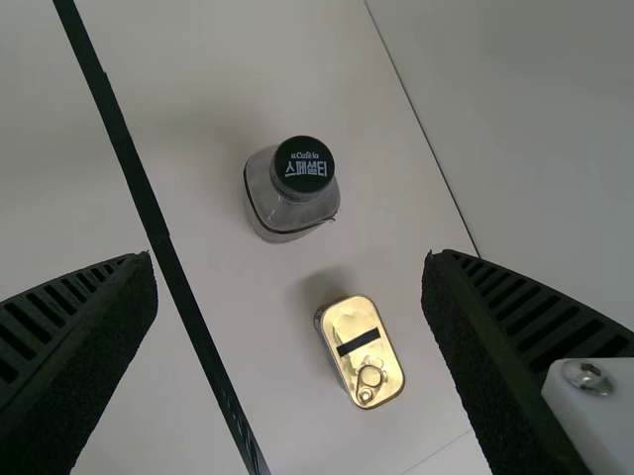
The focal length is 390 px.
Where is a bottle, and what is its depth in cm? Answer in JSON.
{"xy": [291, 190], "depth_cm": 24.1}
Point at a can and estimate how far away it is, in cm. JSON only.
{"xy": [349, 326], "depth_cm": 35.6}
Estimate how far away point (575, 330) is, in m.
0.074
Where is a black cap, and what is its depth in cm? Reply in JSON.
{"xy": [302, 167], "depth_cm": 24.3}
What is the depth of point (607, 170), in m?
0.286
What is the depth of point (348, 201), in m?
0.421
